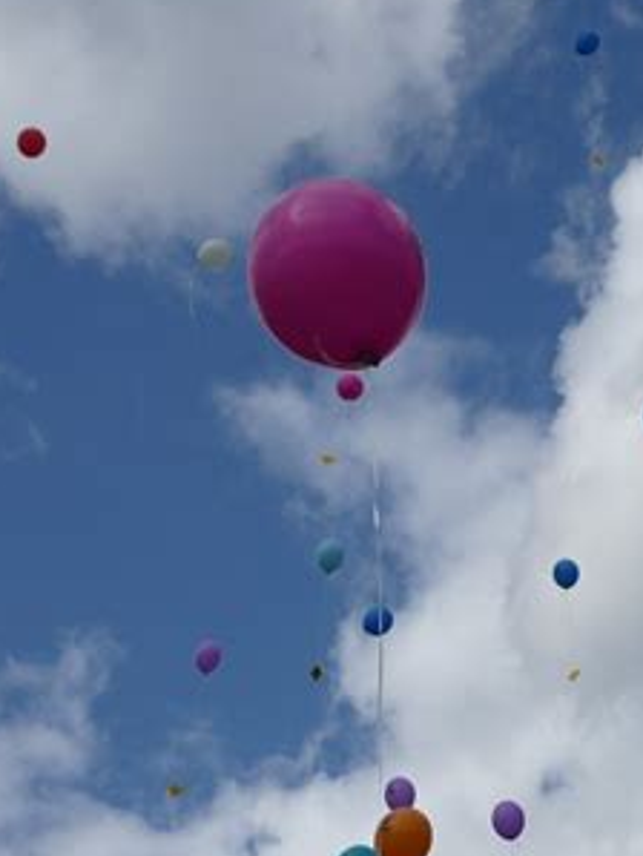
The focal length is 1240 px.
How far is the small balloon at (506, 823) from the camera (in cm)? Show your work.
Endpoints: (508, 799), (508, 842)
True size ≈ 37.3 cm
Size in pixels = 842 - 799 = 43 px
Distance = focal length · true size / size in pixels = 1240 · 37.3 / 43 = 1075.6 cm
